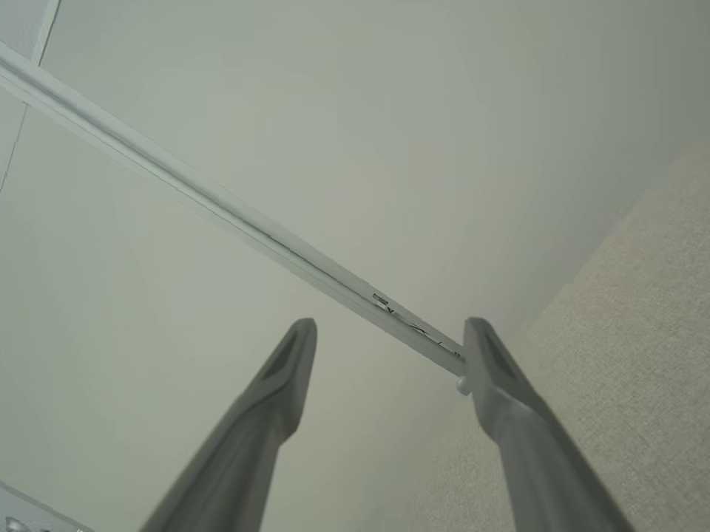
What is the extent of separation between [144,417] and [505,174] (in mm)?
956

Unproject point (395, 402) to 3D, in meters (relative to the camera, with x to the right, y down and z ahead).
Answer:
(0.089, 0.304, 0.784)

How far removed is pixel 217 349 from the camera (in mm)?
807

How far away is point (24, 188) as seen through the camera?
781 millimetres

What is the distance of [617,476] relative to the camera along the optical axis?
0.642 ft

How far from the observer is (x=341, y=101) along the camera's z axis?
0.67 metres

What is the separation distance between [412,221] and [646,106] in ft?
1.44

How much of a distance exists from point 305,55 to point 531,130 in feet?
1.34

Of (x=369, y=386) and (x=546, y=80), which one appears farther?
(x=369, y=386)

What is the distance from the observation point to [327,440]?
82.4cm

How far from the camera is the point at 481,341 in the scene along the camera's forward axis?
9.3 cm

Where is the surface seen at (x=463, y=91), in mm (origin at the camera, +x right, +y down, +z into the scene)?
(185, -296, 630)

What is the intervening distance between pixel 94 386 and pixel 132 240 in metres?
0.38

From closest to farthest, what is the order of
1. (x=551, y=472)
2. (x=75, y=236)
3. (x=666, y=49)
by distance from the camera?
(x=551, y=472) < (x=666, y=49) < (x=75, y=236)

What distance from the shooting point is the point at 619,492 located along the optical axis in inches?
7.45

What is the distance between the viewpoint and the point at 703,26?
21.43 inches

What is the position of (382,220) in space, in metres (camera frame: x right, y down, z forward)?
(0.053, -0.086, 0.702)

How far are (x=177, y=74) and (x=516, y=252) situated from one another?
27.46 inches

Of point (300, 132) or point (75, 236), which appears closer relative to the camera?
point (300, 132)

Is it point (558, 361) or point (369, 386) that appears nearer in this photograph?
point (558, 361)

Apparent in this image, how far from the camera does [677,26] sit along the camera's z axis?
0.55m

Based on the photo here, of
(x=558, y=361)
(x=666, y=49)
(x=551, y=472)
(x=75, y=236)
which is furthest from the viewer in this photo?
(x=75, y=236)

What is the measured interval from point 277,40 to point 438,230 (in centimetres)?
43.1
